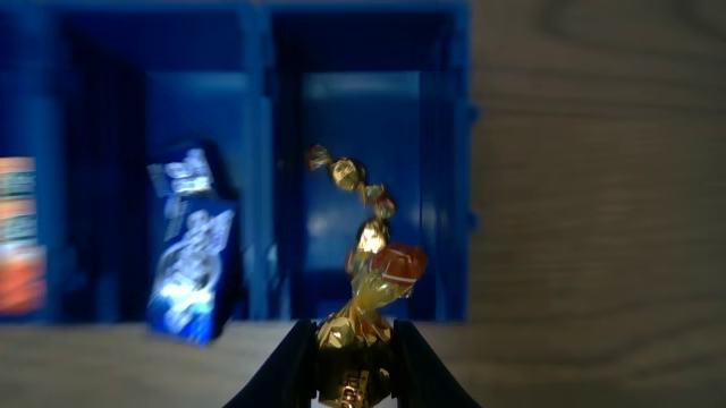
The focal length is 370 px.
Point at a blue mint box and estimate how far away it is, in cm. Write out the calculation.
Pixel: (195, 289)
Edge pixels: (186, 340), (211, 199)
Size in the image = sqrt((211 - 186)**2 + (340 - 199)**2) = 143 px
True size ~ 7.7 cm
Depth = focal length * true size / size in the image = 370 * 7.7 / 143 = 19.9 cm
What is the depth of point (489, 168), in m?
0.259
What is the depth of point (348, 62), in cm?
23.5
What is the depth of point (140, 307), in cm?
22.2
